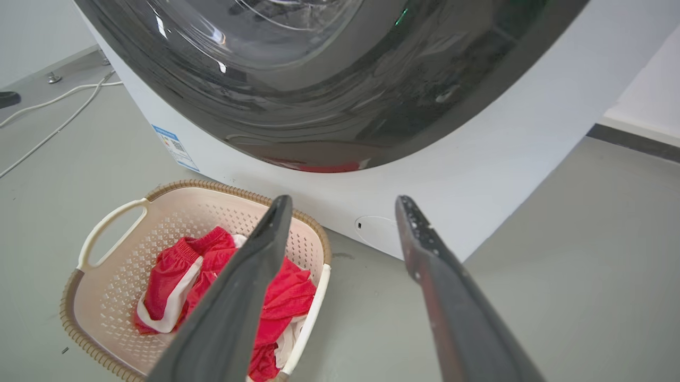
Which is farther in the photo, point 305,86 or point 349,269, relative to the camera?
point 349,269

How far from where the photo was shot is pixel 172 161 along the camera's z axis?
0.654 m

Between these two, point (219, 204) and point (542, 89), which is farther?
point (219, 204)

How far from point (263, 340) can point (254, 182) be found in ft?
0.899

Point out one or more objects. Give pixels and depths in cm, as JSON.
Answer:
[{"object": "basket", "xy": [132, 254], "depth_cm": 40.5}]

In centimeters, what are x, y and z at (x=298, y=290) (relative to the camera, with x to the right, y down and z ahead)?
(-5.7, 14.7, 37.9)

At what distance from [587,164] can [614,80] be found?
0.667m

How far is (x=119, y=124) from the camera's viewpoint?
2.456 ft

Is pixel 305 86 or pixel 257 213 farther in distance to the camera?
pixel 257 213

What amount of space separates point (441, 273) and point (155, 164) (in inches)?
29.81

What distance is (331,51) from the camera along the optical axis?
21.1cm

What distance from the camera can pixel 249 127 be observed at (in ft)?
1.030

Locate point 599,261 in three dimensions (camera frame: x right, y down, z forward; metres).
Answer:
(0.518, 0.142, 0.489)

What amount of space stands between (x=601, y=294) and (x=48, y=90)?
5.499ft

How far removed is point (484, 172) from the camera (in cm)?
26.8

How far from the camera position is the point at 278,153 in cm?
31.8

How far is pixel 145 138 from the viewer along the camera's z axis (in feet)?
2.315

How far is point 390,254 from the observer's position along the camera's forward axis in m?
0.490
